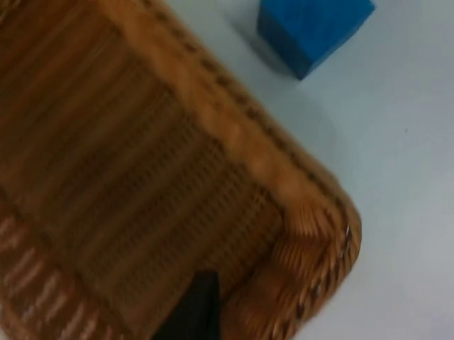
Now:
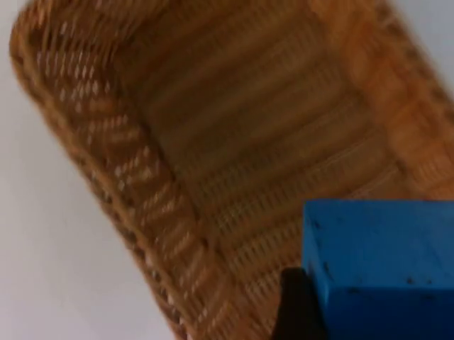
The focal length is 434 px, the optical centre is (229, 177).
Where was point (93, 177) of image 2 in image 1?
out of view
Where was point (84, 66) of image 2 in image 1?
out of view
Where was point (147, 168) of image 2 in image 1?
out of view
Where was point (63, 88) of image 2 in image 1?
out of view
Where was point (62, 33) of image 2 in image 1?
out of view
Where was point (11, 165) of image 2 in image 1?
out of view
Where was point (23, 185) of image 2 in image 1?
out of view
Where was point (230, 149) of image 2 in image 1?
[61, 166]
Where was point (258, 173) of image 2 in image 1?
[92, 180]
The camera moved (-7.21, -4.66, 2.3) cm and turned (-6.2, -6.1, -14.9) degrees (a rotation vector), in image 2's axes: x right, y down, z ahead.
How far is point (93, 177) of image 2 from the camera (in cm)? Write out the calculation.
Same point in image 1: out of view, so can't triangulate
Depth ≈ 23.9 cm
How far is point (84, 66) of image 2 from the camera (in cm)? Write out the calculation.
Same point in image 1: out of view, so can't triangulate
Depth ≈ 26.8 cm
